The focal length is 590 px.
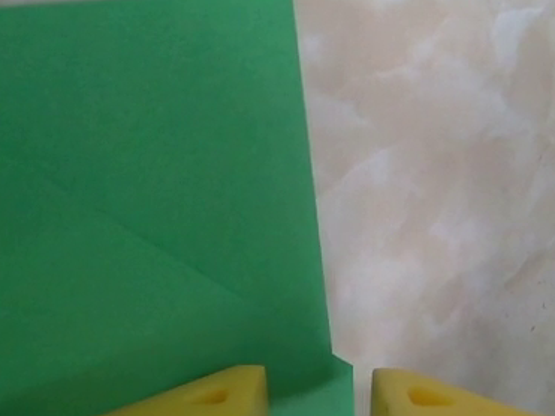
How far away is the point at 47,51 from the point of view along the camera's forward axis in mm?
66

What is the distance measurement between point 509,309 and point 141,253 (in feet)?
0.355

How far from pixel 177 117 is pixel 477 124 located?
7.5cm

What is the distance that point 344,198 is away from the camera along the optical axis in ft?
0.337

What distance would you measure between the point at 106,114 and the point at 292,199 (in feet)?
0.107

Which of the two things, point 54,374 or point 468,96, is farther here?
point 468,96

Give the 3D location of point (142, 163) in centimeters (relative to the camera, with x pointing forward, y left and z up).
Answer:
(7.5, 1.7, 0.6)

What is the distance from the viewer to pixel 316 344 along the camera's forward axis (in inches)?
4.02

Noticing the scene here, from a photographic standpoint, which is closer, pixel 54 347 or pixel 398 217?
pixel 54 347

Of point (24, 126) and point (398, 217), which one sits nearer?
point (24, 126)

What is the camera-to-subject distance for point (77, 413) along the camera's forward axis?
76 millimetres

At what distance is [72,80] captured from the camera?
0.068 m

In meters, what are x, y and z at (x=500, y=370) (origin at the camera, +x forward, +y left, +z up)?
(0.153, -0.059, -0.043)

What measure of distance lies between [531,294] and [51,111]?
13.5 cm

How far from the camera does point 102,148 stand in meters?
0.071

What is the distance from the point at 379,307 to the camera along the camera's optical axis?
4.52 inches

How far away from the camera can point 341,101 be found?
9.8cm

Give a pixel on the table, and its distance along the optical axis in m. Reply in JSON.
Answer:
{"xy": [519, 192], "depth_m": 0.143}
